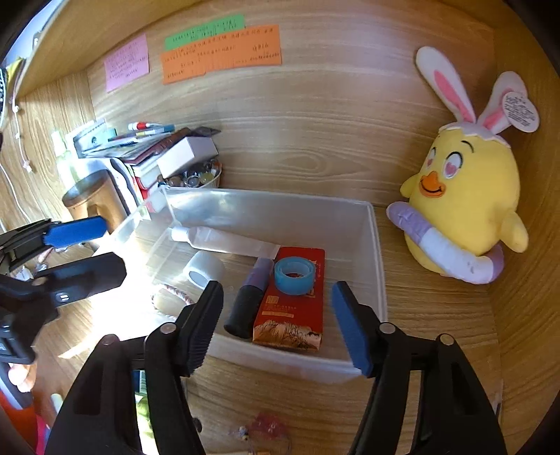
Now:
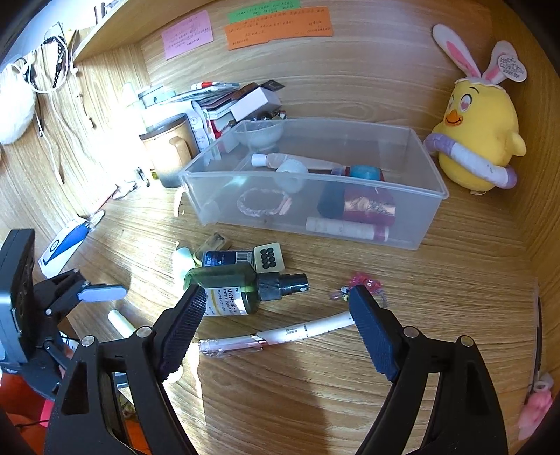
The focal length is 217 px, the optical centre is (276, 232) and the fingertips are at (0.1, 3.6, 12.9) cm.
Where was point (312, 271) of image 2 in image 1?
[214, 401]
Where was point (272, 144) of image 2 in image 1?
[196, 215]
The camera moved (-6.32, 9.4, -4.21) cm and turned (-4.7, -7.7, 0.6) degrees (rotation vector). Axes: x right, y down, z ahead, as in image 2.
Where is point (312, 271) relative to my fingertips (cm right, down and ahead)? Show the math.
In image 1: (214, 401)
Lens distortion: too large to triangulate
Depth by eye ≈ 19.3 cm
Right of the camera = (x - centre x) · depth / focal length = (312 - 276) · 19.3 / 217 = 3.2 cm
Down from the camera = (y - centre y) · depth / focal length = (271 - 232) · 19.3 / 217 = 3.5 cm
From the fingertips = (right, down, depth) - fingertips = (3.2, 3.5, 19.3) - (0.1, 3.6, 12.9) = (3.1, -0.1, 6.4) cm
Between the fingers? no
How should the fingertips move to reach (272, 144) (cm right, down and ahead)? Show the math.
In image 1: (196, 215)
Lens distortion: too large to triangulate
Depth by eye ≈ 32.3 cm
Right of the camera ≈ -0.6 cm
Down from the camera ≈ -13.9 cm
From the fingertips = (right, down, depth) - fingertips = (-0.6, -13.9, 32.3) - (0.1, 3.6, 12.9) = (-0.7, -17.5, 19.4) cm
Between the fingers? no
